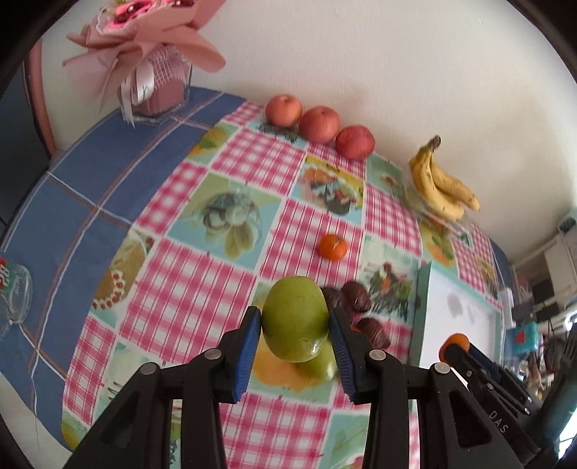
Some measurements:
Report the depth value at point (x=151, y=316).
The camera sees point (x=151, y=316) at a depth of 18.4 cm.
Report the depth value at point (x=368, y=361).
The camera sees point (x=368, y=361) at a depth of 7.1 cm.
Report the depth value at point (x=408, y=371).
The camera sees point (x=408, y=371) at a depth of 6.8 cm.
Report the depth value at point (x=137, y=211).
The camera sees point (x=137, y=211) at a depth of 22.3 cm.
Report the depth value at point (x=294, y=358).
The camera sees point (x=294, y=358) at a depth of 10.6 cm.
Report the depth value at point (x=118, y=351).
The camera sees point (x=118, y=351) at a depth of 15.5 cm.
